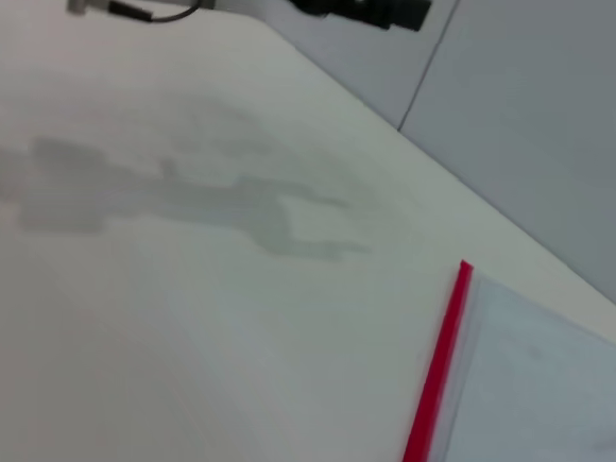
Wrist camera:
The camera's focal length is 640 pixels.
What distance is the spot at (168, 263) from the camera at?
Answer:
approximately 376 millimetres
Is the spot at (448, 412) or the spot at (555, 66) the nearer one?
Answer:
the spot at (448, 412)
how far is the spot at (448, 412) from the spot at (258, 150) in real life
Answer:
approximately 276 millimetres
